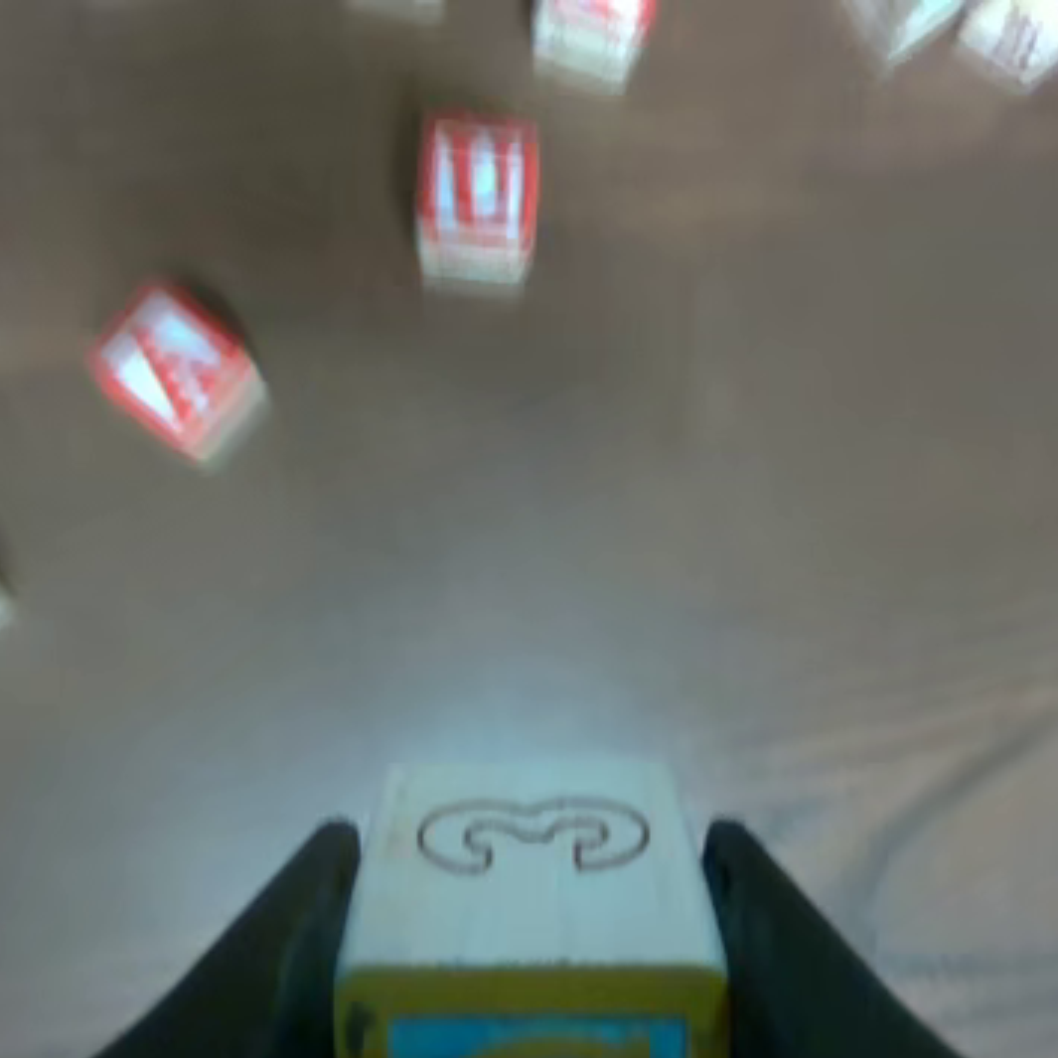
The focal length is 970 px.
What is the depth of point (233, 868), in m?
0.275
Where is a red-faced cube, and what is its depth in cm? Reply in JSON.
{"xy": [478, 210], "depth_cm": 25.8}
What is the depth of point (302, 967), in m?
0.073
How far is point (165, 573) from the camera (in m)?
0.275
